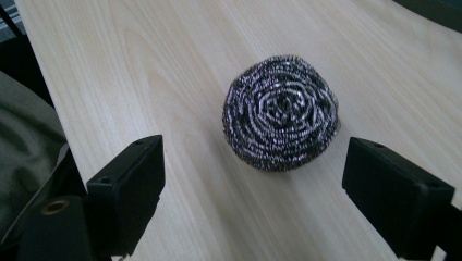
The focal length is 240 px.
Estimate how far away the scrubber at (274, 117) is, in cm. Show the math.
True size ≈ 5.5 cm
Endpoints: (231, 147), (326, 83)
Size in the image = √((326 − 231)² + (147 − 83)²) = 115 px
Distance from the camera = focal length × true size / size in the image = 240 × 5.5 / 115 = 11.5 cm
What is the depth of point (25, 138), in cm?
25.6
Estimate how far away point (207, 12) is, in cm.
17.4
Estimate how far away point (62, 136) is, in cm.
28.2
